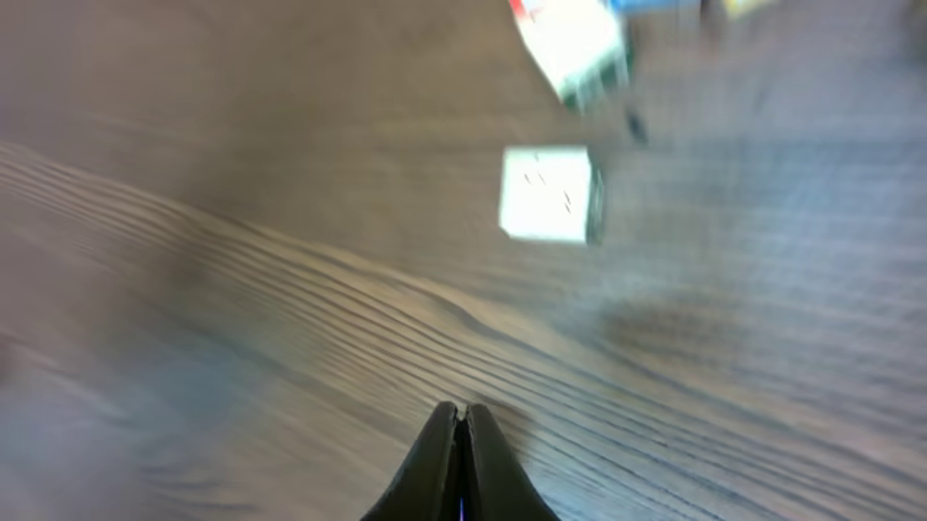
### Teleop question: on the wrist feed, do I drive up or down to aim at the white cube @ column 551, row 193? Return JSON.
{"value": "up"}

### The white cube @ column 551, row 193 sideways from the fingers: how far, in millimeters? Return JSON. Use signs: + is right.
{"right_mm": 34}

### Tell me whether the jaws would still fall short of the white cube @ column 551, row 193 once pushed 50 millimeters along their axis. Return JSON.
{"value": true}

